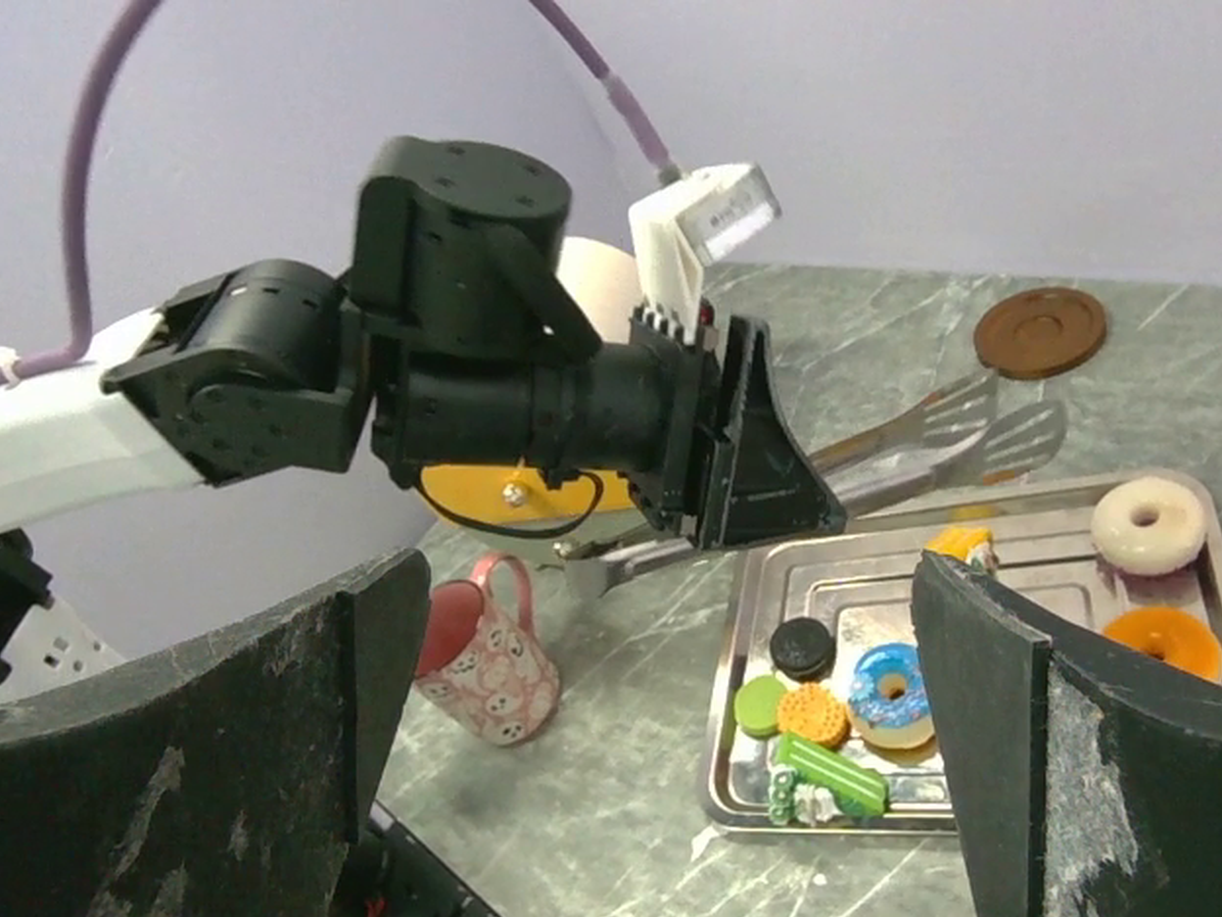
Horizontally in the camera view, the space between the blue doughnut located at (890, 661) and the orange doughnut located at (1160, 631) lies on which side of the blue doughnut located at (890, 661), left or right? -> Right.
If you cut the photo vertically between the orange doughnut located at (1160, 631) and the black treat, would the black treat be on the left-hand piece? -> Yes.
